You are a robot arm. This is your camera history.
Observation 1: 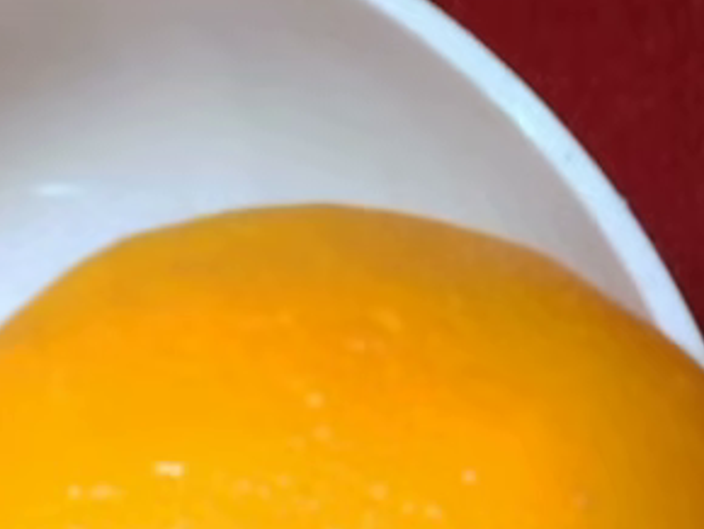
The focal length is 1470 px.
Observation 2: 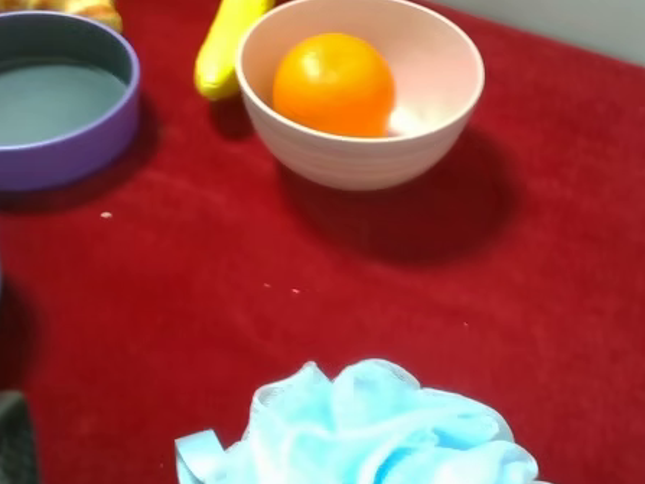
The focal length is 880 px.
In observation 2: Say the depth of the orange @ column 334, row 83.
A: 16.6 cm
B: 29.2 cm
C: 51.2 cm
C
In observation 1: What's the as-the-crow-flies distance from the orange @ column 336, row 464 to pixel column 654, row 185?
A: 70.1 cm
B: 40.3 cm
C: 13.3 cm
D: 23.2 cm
C
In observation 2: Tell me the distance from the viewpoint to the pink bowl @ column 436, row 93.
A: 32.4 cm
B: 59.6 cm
B
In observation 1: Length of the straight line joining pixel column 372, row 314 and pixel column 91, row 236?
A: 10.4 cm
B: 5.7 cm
A
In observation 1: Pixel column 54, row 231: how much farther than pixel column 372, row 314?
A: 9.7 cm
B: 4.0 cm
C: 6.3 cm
A
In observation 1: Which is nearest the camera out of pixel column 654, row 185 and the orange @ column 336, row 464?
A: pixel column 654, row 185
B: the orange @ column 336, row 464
B
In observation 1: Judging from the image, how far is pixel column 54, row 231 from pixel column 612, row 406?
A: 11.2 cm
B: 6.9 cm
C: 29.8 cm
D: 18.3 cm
A
